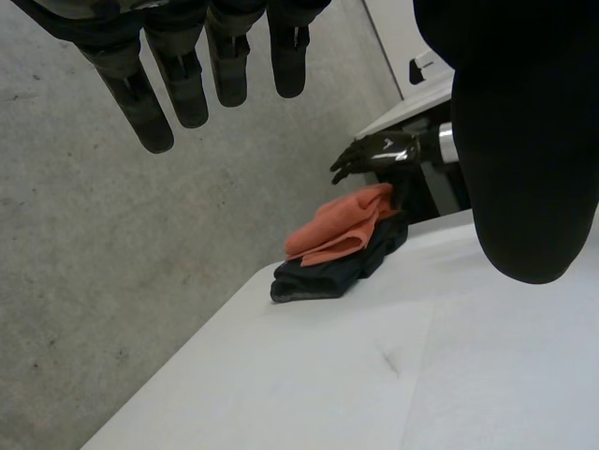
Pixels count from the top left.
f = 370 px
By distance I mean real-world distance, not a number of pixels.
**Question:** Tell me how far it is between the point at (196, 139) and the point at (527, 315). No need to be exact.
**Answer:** 33 inches

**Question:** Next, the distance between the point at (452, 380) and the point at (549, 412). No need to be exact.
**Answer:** 3 inches

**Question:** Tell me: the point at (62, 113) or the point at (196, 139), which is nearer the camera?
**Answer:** the point at (62, 113)

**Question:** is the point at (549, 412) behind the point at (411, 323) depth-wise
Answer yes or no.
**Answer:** no

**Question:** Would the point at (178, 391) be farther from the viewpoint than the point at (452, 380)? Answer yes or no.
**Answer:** yes

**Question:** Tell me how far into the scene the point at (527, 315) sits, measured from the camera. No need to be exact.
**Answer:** 15 inches

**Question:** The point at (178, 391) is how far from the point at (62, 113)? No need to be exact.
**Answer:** 22 inches

